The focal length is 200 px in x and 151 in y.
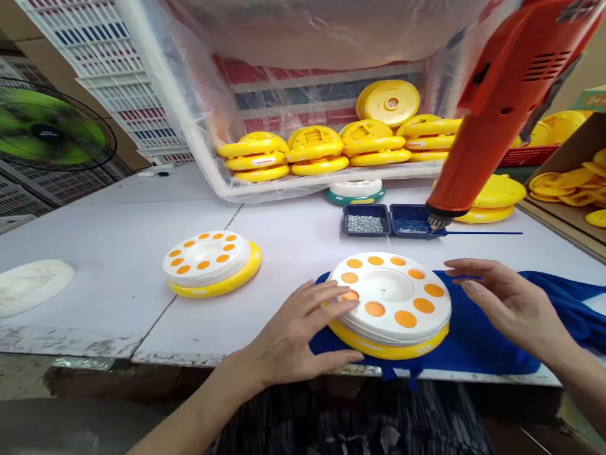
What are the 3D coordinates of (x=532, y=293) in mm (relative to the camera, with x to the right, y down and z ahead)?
(220, 84, 178)

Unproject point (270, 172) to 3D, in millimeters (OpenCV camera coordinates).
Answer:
(-99, -228, 629)

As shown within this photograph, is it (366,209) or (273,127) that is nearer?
(366,209)

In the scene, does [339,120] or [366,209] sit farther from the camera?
[339,120]

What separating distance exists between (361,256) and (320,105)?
2.738 feet

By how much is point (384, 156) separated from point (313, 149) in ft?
0.704

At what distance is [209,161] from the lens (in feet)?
1.811

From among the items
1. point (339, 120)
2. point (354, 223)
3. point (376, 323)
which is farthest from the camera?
point (339, 120)

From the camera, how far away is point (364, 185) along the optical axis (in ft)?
1.834

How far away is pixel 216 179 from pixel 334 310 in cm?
55.4

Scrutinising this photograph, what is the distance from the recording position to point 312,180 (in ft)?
1.892

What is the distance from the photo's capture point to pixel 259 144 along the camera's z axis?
56.5 centimetres

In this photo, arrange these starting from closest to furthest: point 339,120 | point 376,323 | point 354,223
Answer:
point 376,323 < point 354,223 < point 339,120

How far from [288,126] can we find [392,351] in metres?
0.970

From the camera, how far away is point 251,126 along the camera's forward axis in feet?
2.722

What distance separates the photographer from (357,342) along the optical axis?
0.258m

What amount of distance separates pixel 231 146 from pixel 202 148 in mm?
73

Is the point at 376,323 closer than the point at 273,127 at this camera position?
Yes

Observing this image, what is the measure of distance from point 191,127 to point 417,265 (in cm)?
62.5

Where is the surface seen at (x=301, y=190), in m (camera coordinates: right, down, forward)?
(-0.002, -0.145, 0.589)

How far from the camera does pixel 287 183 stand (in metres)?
0.571

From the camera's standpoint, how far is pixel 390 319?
0.217 metres

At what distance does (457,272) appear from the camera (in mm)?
253
